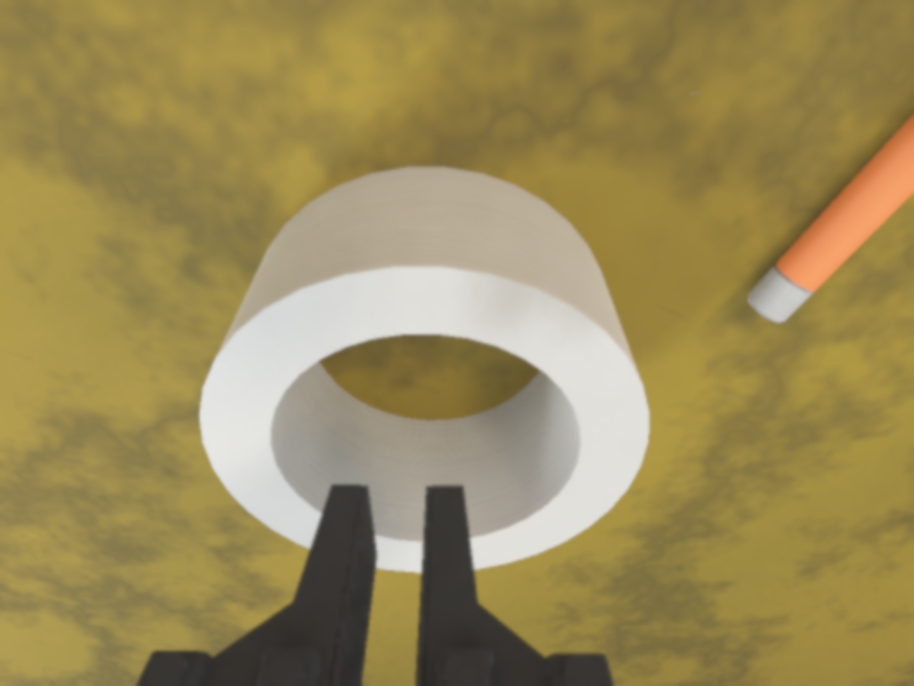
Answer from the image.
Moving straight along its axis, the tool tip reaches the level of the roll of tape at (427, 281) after 34 mm.
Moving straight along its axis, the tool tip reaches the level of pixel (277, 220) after 82 mm.
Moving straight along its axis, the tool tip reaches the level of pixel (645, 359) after 84 mm.
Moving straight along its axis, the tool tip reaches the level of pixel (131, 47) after 80 mm.
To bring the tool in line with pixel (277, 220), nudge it left.
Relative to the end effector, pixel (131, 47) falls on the left.
